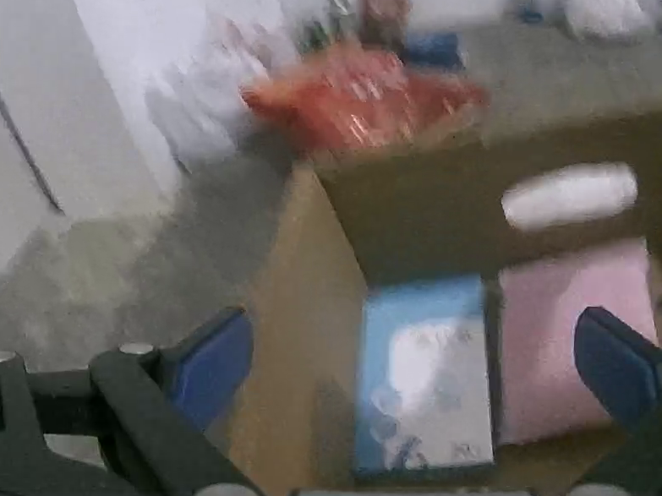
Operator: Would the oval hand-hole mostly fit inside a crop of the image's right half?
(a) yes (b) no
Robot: a
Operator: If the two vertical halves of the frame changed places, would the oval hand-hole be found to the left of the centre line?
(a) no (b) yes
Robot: b
